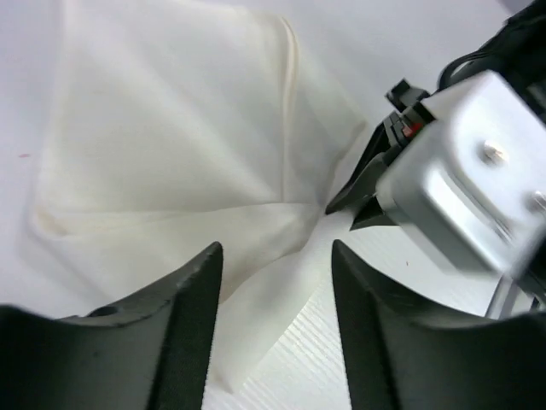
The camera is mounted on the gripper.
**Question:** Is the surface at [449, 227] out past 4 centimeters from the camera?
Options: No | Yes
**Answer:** Yes

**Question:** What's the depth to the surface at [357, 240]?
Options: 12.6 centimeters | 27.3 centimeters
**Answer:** 27.3 centimeters

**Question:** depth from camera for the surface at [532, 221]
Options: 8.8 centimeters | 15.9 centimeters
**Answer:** 8.8 centimeters

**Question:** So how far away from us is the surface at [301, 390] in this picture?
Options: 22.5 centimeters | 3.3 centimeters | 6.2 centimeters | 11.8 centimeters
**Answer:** 22.5 centimeters

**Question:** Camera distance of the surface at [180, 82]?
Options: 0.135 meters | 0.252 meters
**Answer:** 0.252 meters

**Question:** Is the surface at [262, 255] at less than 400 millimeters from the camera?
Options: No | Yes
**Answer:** Yes

